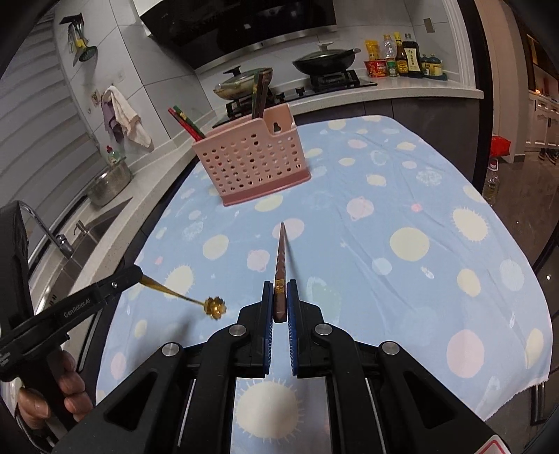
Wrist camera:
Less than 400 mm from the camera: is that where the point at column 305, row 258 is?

yep

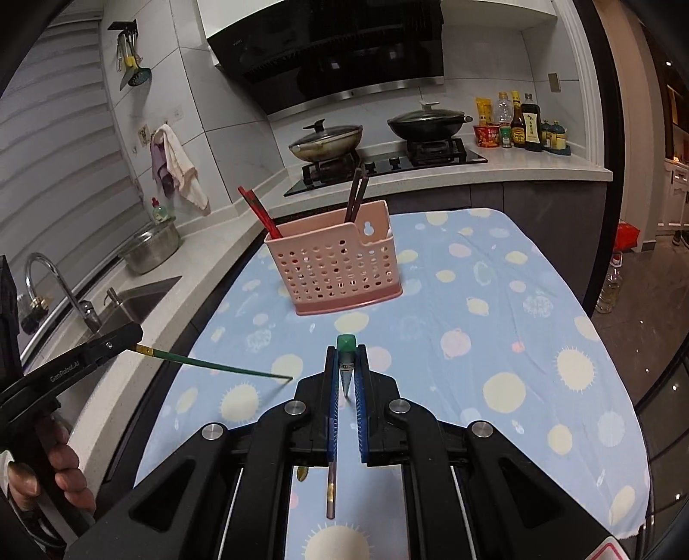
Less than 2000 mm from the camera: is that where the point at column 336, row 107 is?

yep

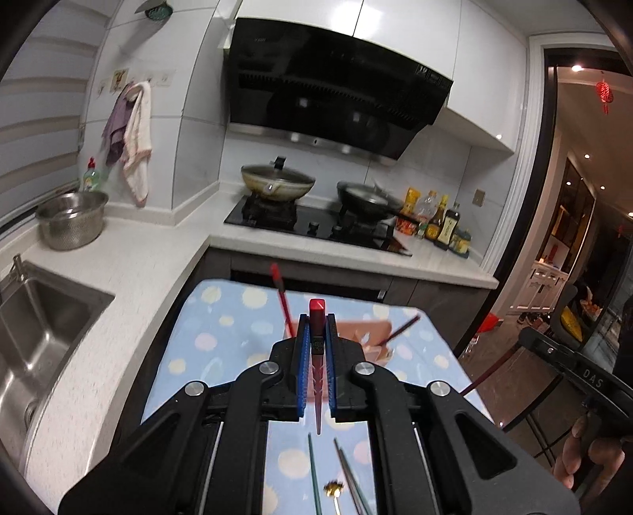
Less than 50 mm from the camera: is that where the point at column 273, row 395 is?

nope

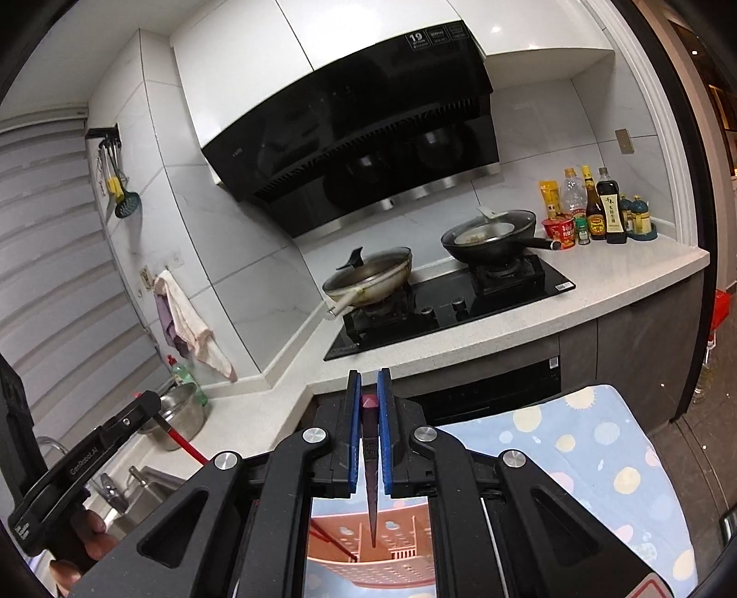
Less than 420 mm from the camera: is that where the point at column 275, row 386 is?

nope

